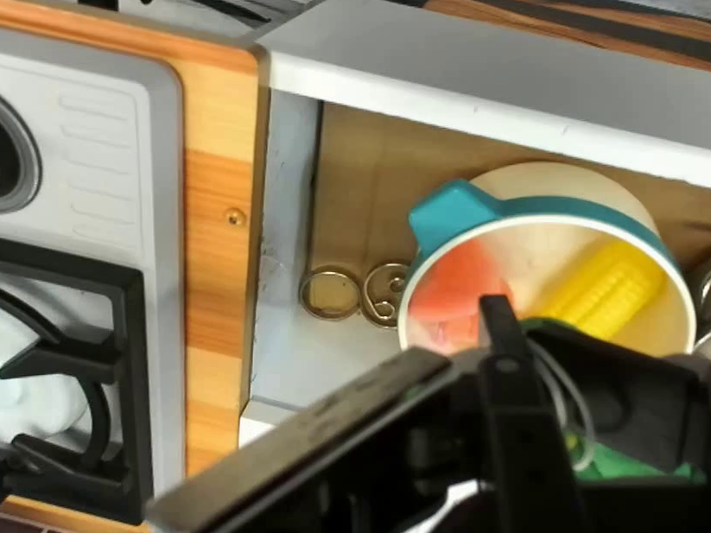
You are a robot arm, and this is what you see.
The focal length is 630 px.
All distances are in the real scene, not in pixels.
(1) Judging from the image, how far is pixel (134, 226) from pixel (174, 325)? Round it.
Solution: Around 5 centimetres, point to point.
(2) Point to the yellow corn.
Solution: (608, 288)
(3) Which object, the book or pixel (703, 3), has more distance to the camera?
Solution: I don't see a book.
